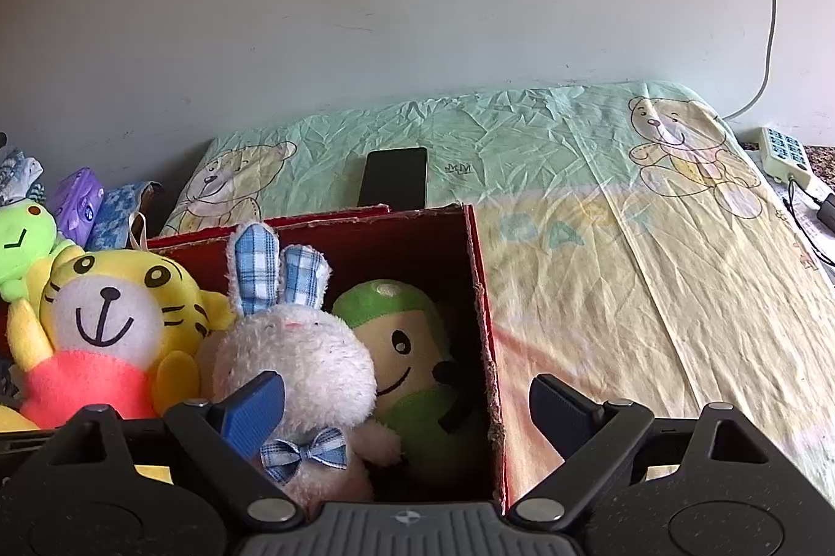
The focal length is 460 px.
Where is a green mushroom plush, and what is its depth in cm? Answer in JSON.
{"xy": [397, 322], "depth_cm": 24.8}
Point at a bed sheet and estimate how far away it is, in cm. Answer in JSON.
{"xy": [646, 269], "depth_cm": 38.1}
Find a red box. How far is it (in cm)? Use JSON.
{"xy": [428, 250], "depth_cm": 30.0}
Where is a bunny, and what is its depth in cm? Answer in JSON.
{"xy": [315, 452], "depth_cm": 19.4}
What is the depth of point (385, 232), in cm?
29.1
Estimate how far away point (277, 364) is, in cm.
18.4
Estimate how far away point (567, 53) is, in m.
0.584
